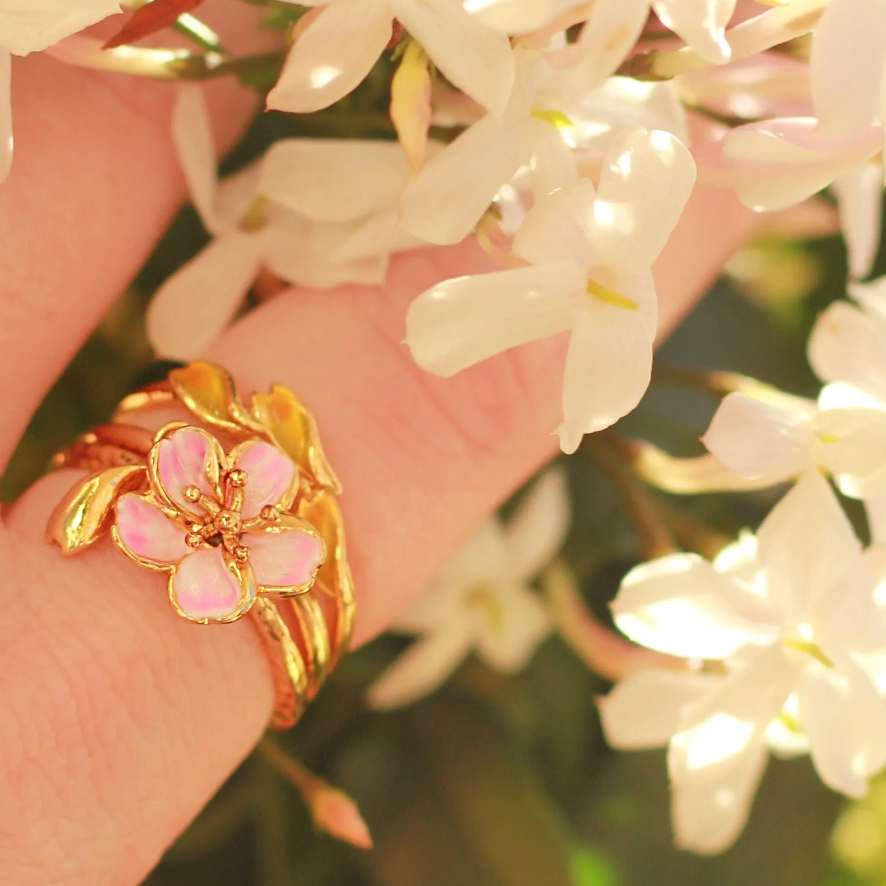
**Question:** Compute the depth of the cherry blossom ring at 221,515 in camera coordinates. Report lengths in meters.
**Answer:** About 0.107m.

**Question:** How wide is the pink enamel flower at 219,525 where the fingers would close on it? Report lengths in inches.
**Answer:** About 0.4in.

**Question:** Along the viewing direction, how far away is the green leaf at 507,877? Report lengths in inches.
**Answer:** About 5.2in.

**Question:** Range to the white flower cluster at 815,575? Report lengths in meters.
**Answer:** About 0.107m.

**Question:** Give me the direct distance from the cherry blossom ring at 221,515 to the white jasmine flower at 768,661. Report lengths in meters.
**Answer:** About 0.031m.

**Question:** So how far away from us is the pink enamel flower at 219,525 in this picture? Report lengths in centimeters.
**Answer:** About 10.7cm.

